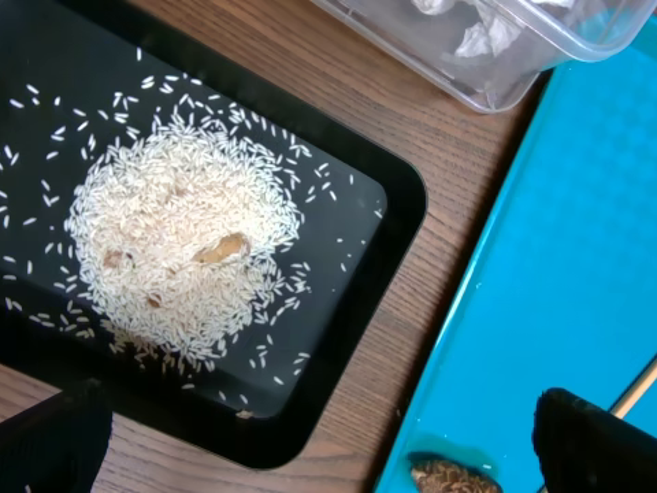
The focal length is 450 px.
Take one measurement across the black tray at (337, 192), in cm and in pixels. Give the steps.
Real size ~ 19.1 cm
Edges: (45, 381), (189, 37)
Apparent size = sqrt((189 - 45)**2 + (381 - 37)**2) = 373 px
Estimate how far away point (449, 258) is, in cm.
28.7
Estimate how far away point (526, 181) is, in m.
0.286
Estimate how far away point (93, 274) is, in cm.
25.2
